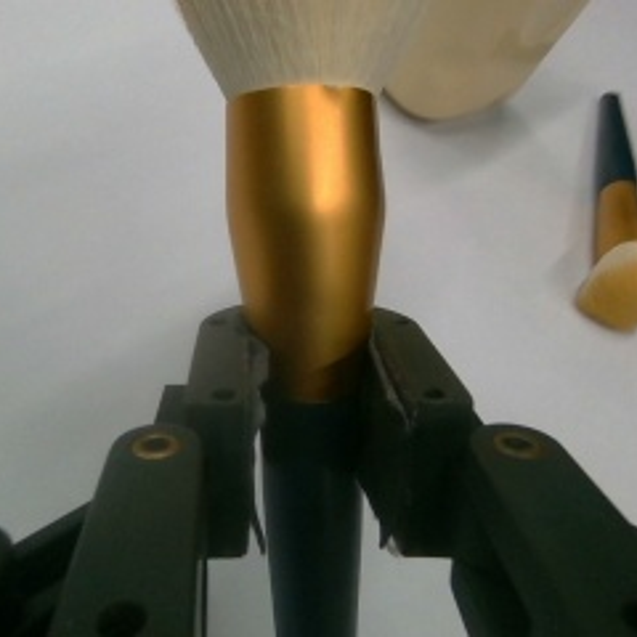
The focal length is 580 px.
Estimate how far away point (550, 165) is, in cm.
28.5
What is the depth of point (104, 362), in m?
0.174
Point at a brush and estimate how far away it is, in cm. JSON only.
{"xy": [622, 293], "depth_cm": 22.6}
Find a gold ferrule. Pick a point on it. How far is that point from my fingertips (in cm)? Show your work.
Where the fingertips would meet: at (299, 357), depth ≈ 11.4 cm
Gold ferrule: at (301, 131), depth ≈ 7.0 cm
Ahead = object depth - fingertip depth = 7.0 - 11.4 = -4.4 cm
Right of the fingertips ≈ -0.3 cm
Down from the fingertips ≈ -3.0 cm
Straight-line distance = √(ahead² + right² + down²) = √((-4.4)² + (-0.3)² + (-3.0)²) = 5.3 cm
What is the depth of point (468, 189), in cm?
25.9
